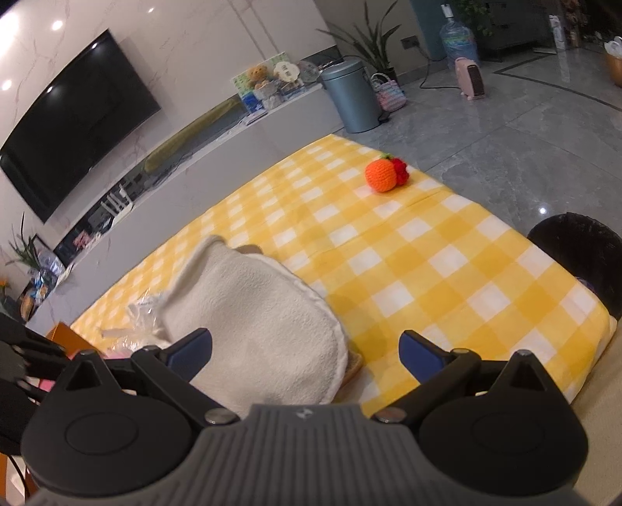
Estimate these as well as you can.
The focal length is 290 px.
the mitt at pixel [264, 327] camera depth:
16.1 centimetres
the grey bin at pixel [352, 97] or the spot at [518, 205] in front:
the spot at [518, 205]
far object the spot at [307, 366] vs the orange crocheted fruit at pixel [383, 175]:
the orange crocheted fruit at pixel [383, 175]
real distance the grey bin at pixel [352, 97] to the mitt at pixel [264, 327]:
144.6 centimetres
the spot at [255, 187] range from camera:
50.0 centimetres
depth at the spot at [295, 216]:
37.1 centimetres
